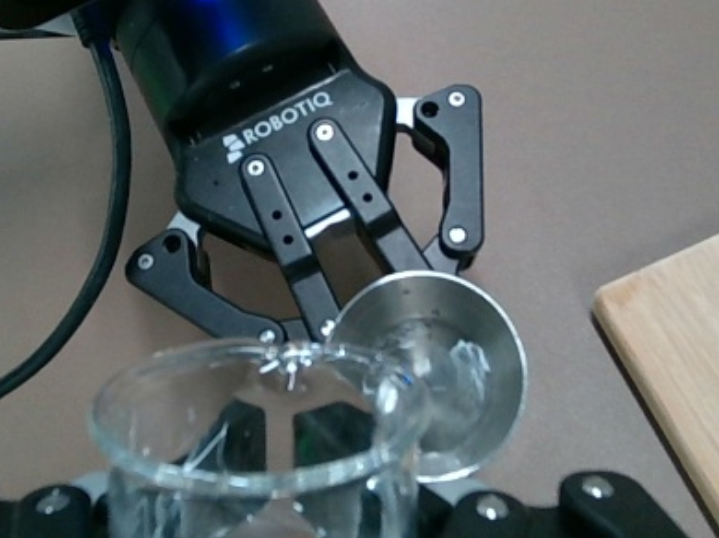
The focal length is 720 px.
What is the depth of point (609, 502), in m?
0.101
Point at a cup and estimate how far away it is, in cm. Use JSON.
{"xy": [264, 489], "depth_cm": 9.8}
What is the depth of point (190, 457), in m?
0.127
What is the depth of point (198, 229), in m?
0.241
